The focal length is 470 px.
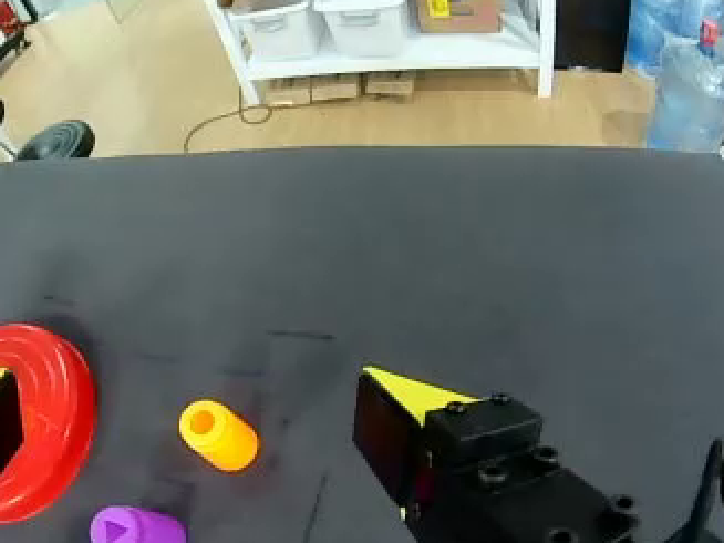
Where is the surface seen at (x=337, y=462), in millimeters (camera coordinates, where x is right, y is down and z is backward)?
(-8, 111, -261)

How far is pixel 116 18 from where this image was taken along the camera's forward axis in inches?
105.06

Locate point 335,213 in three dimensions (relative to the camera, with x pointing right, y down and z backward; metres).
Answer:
(-0.021, -0.045, -0.368)

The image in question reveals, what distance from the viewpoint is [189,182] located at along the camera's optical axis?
41.5 cm

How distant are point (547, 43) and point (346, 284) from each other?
1367 millimetres

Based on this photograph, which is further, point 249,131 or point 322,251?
point 249,131

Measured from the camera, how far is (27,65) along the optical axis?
2558mm

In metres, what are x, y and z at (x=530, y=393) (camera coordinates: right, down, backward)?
(0.106, 0.073, -0.266)

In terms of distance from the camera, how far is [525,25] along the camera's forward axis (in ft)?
4.785

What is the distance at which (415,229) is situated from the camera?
347 mm

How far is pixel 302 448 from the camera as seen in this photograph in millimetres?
267

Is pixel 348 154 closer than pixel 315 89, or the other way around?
pixel 348 154

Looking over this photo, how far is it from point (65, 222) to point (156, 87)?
6.127ft

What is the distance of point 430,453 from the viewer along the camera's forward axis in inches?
3.26

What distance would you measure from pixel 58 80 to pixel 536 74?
265.7cm

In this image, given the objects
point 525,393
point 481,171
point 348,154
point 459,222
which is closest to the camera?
point 525,393

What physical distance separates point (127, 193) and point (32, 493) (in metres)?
0.304

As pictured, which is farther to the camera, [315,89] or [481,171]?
[315,89]

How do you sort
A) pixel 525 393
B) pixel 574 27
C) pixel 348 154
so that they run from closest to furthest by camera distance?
pixel 525 393 < pixel 348 154 < pixel 574 27

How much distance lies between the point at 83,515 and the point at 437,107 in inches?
61.44

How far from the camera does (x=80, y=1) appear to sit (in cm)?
313.4

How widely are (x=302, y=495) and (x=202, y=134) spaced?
1667mm

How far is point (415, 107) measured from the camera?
1.567 m
